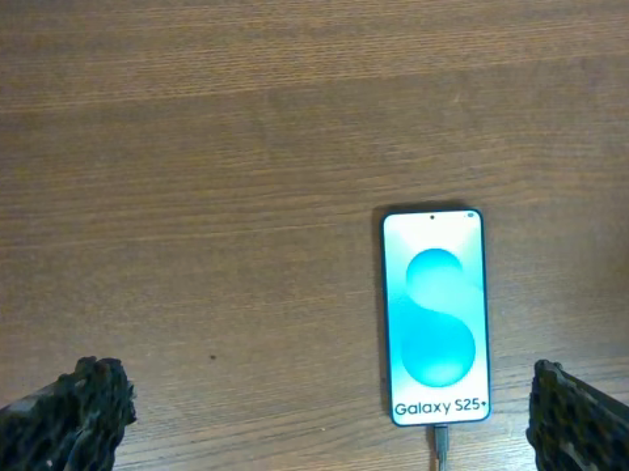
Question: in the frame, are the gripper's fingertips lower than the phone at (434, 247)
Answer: Yes.

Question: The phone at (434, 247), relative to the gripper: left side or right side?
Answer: Confirmed: right.

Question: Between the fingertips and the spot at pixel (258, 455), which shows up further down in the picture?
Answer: The spot at pixel (258, 455) is further down in the picture.

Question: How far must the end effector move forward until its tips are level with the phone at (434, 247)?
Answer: That'd be 20.6 centimeters.

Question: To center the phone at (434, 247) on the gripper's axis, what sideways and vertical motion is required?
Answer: Move the gripper 7.1 centimeters to the right and 7.2 centimeters down.

